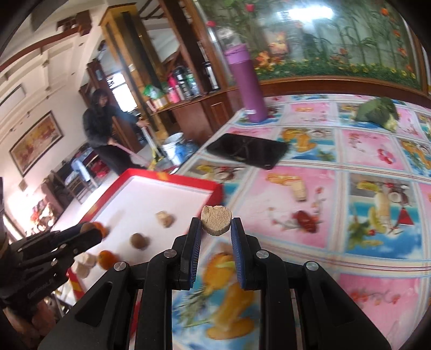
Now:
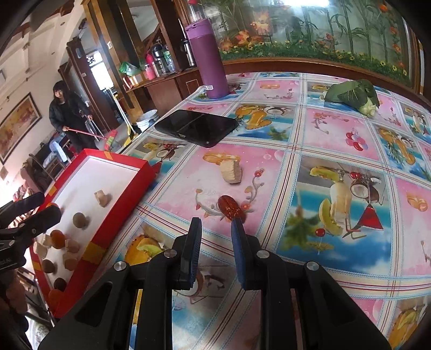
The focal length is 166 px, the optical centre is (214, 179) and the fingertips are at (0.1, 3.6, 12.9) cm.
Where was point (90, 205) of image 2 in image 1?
[147, 225]
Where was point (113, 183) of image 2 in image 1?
[171, 204]
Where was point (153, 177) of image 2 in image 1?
[220, 199]
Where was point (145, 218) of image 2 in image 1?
[221, 237]
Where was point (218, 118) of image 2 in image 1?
[269, 142]
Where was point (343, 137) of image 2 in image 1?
[376, 154]
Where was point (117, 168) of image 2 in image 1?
[170, 189]
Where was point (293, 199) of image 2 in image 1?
[349, 209]
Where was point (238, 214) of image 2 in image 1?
[312, 226]
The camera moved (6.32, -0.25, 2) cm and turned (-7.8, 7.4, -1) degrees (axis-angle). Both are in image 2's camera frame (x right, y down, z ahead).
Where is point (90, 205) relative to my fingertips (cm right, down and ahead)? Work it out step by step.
In image 1: (147, 225)
Lens distortion: too large to triangulate
Estimated depth: about 21.0 cm
Right of the camera: about -20.0 cm
Down from the camera: about 4.1 cm
From the fingertips = (right, down, depth) - fingertips = (-20.0, 4.1, 21.0) - (0.1, 3.6, 12.9) = (-20.1, 0.5, 8.1) cm
Would closing now pinch that exact spot? no
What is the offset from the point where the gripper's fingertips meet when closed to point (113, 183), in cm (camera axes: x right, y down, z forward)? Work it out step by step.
In image 1: (171, 204)
Lens distortion: too large to triangulate
Estimated depth: about 23.1 cm
Right of the camera: about -16.2 cm
Down from the camera: about 0.6 cm
From the fingertips = (right, down, depth) - fingertips = (-16.2, 0.6, 23.1) - (0.1, 3.6, 12.9) = (-16.3, -3.0, 10.2) cm
Would closing now pinch that exact spot? no
